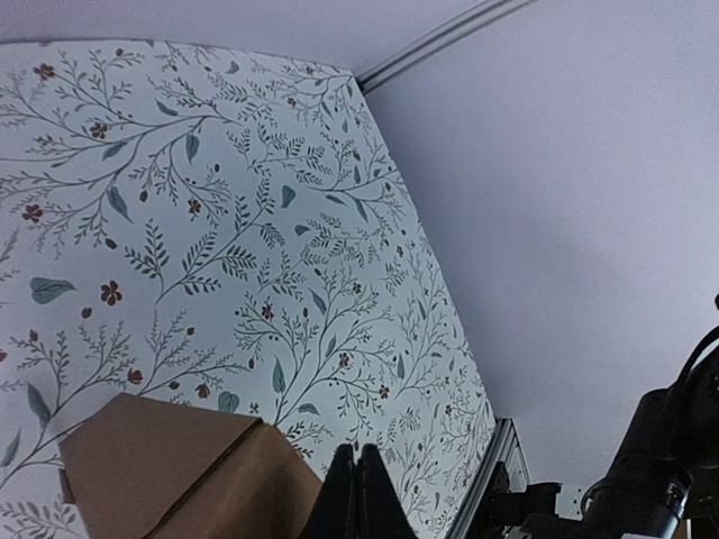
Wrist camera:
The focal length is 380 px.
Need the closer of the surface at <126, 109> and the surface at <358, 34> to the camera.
the surface at <126, 109>
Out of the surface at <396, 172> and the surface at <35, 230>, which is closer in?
the surface at <35, 230>
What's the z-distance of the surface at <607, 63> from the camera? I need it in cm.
about 45.5 centimetres
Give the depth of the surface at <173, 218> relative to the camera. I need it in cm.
about 28.8 centimetres
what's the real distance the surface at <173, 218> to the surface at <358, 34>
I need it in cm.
about 39.1 centimetres
